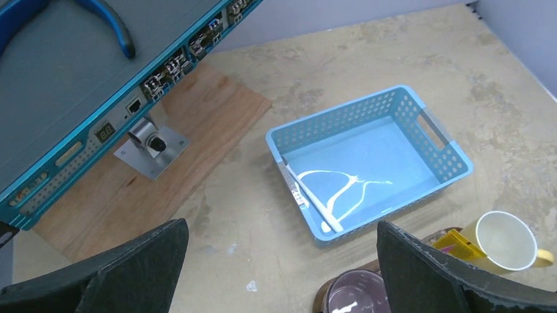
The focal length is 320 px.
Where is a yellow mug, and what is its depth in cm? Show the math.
Pixel: (499, 233)
Edge pixels: (501, 211), (511, 271)
Apparent size = sqrt((511 - 501)^2 + (271 - 211)^2) = 61 px
Real size: about 8.0 cm
Distance from the camera = focal length * real size / apparent size = 320 * 8.0 / 61 = 42.0 cm
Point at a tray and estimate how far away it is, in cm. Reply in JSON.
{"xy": [373, 155], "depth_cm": 61.7}
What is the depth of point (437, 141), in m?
0.634
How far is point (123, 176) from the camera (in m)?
0.555
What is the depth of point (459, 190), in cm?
59.4
